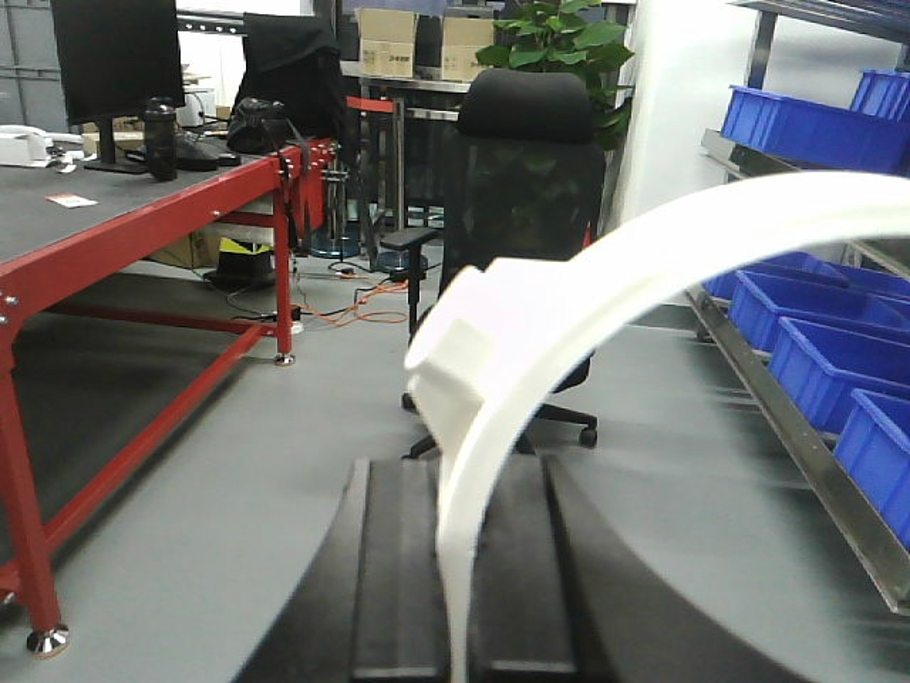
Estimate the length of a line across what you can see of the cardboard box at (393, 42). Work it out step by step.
True size ≈ 26.0 cm
Endpoints: (359, 40), (415, 44)
Size in the image = sqrt((415 - 359)^2 + (44 - 40)^2) = 56 px
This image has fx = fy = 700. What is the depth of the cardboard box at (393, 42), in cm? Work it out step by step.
Depth = focal length * true size / size in the image = 700 * 26.0 / 56 = 325.0 cm
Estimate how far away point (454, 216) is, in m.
2.124
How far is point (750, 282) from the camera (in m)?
2.186
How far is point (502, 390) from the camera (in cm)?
8.5
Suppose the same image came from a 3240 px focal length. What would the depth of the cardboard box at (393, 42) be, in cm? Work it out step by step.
Depth = focal length * true size / size in the image = 3240 * 26.0 / 56 = 1504.3 cm
